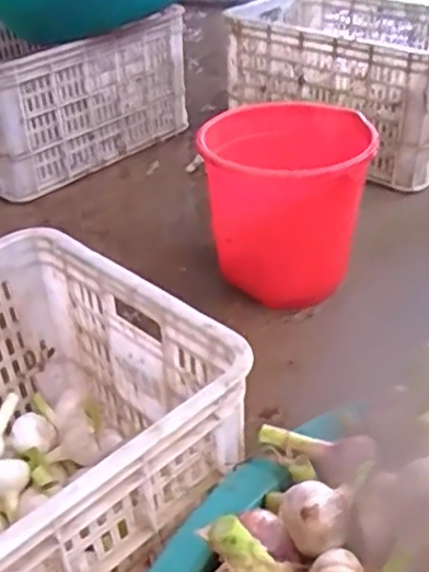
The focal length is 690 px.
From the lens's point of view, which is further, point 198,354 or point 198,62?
point 198,62

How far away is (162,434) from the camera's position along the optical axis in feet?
1.79

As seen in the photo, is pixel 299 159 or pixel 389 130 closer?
pixel 299 159

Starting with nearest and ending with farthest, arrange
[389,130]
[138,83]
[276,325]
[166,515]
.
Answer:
[166,515] → [276,325] → [389,130] → [138,83]

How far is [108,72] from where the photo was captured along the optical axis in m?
1.51

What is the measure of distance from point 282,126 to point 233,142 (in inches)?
3.57

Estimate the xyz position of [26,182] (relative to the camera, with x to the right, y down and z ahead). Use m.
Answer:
(-0.407, -0.226, 1.510)

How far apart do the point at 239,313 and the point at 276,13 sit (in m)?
0.87

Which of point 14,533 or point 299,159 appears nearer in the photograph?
point 14,533

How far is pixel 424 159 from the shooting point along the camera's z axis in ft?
4.65

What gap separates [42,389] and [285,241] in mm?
402

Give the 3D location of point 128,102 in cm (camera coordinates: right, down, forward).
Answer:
(-19.7, -42.4, 159.4)

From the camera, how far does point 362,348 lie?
112.5 centimetres

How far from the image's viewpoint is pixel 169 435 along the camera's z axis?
1.807ft

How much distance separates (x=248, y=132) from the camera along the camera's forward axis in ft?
3.84

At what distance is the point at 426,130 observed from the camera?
4.490ft

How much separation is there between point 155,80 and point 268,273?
777 mm

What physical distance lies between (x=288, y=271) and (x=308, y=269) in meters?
0.04

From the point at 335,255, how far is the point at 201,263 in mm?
239

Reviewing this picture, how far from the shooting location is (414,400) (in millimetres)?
603

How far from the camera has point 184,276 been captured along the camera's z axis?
3.921 ft

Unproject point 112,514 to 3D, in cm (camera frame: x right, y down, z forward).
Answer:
(-8.3, 18.6, 56.4)

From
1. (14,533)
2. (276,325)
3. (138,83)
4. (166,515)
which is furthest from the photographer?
(138,83)
